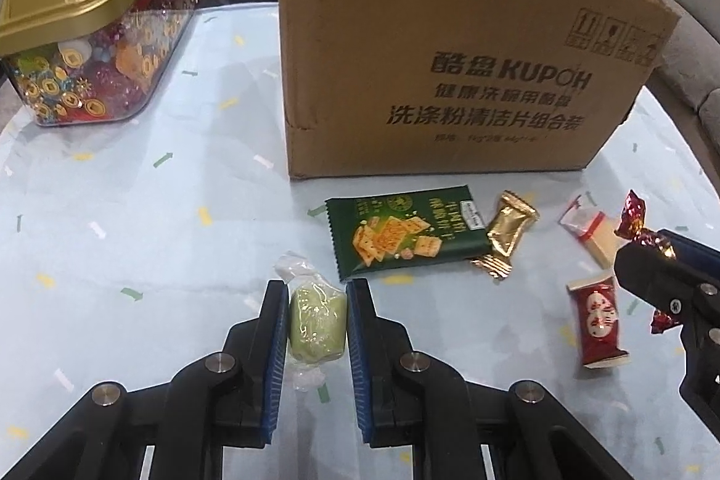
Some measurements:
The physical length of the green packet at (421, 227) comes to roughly 8 centimeters.
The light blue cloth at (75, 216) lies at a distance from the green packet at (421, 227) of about 21 centimeters.
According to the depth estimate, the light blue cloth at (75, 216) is 21 centimeters from the camera.
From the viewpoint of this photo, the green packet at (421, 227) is 20 centimeters away.
